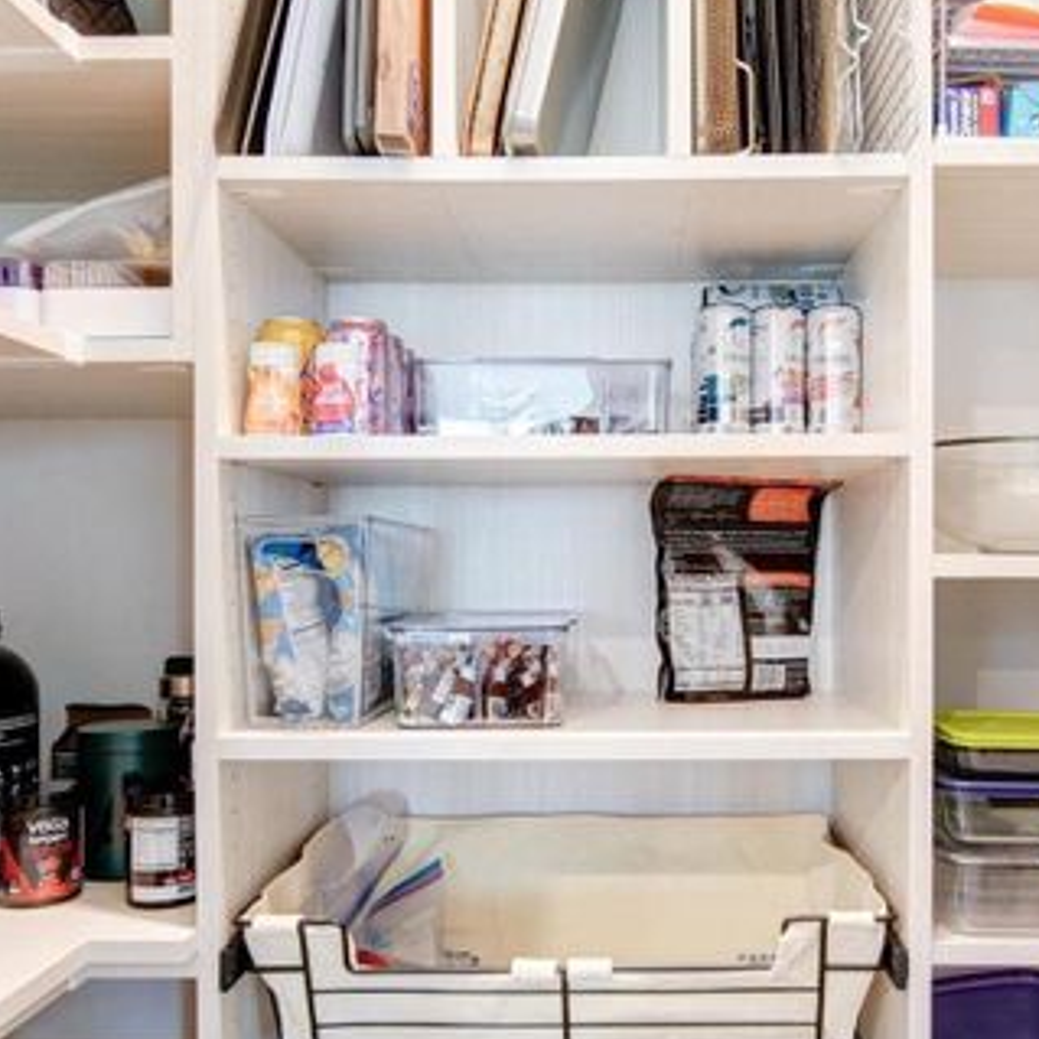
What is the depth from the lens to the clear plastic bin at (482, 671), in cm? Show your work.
Edges: (390, 669), (565, 669)
Actual size across the view ≈ 17.4 cm
Size in the image = 565 - 390 = 175 px
Focal length ≈ 1030 px
Depth = focal length · actual size / size in the image = 1030 · 17.4 / 175 = 102.4 cm
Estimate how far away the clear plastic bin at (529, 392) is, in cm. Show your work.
Edges: (418, 398), (670, 398)
Actual size across the view ≈ 26.3 cm
Size in the image = 670 - 418 = 252 px
Depth = focal length · actual size / size in the image = 1030 · 26.3 / 252 = 107.5 cm
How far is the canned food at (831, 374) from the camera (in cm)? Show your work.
Edges: (834, 298), (834, 434)
Actual size across the view ≈ 13.9 cm
Size in the image = 434 - 298 = 136 px
Depth = focal length · actual size / size in the image = 1030 · 13.9 / 136 = 105.3 cm
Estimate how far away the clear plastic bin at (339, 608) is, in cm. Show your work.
Edges: (339, 518), (339, 725)
Actual size across the view ≈ 20.6 cm
Size in the image = 725 - 518 = 207 px
Depth = focal length · actual size / size in the image = 1030 · 20.6 / 207 = 102.5 cm
